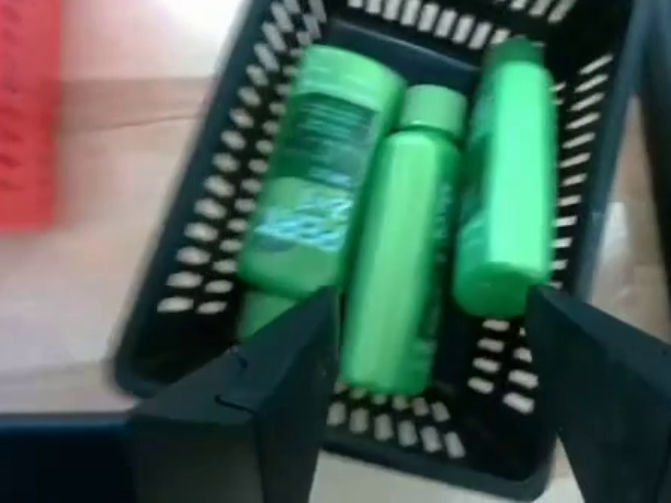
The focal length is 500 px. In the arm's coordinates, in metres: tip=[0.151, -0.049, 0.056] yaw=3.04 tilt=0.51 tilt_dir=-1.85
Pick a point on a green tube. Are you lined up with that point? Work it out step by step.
Green tube: pixel (393, 307)
Spot straight below the gripper: (419, 310)
Error right in the image ≈ -0.008 m
Error up in the image ≈ 0.000 m
Image right, in the arm's axes = (cos(yaw), sin(yaw)) = (cos(3.04), sin(3.04)) = (-0.995, 0.101)
Image up, in the arm's axes = (-sin(yaw), cos(yaw)) = (-0.101, -0.995)
Move = error right × image right + error up × image up = -0.008 × (-0.995, 0.101) + 0.000 × (-0.101, -0.995) = (0.008, -0.001) m
New position = tip + move = (0.151, -0.049) + (0.008, -0.001) = (0.159, -0.050) m
Length of the move = √(0.008² + (-0.001)²) = 0.008 m
Lined up (within 0.02 m)? 0.008 < 0.02, so yes
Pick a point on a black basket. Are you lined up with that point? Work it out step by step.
Black basket: pixel (417, 12)
Spot straight below the gripper: (419, 310)
Error right in the image ≈ 0.001 m
Error up in the image ≈ 0.105 m
Image right, in the arm's axes = (cos(yaw), sin(yaw)) = (cos(3.04), sin(3.04)) = (-0.995, 0.101)
Image up, in the arm's axes = (-sin(yaw), cos(yaw)) = (-0.101, -0.995)
Move = error right × image right + error up × image up = 0.001 × (-0.995, 0.101) + 0.105 × (-0.101, -0.995) = (-0.012, -0.104) m
New position = tip + move = (0.151, -0.049) + (-0.012, -0.104) = (0.139, -0.153) m
Length of the move = √((-0.012)² + (-0.104)²) = 0.105 m
Lined up (within 0.02 m)? 0.105 ≥ 0.02, so no
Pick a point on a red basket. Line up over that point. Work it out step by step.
Red basket: pixel (3, 172)
Spot straight below the gripper: (419, 310)
Error right in the image ≈ -0.121 m
Error up in the image ≈ 0.038 m
Image right, in the arm's axes = (cos(yaw), sin(yaw)) = (cos(3.04), sin(3.04)) = (-0.995, 0.101)
Image up, in the arm's axes = (-sin(yaw), cos(yaw)) = (-0.101, -0.995)
Move = error right × image right + error up × image up = -0.121 × (-0.995, 0.101) + 0.038 × (-0.101, -0.995) = (0.117, -0.050) m
New position = tip + move = (0.151, -0.049) + (0.117, -0.050) = (0.268, -0.099) m
Length of the move = √(0.117² + (-0.050)²) = 0.127 m
Lined up already (within 0.02 m)? 0.127 ≥ 0.02, so no
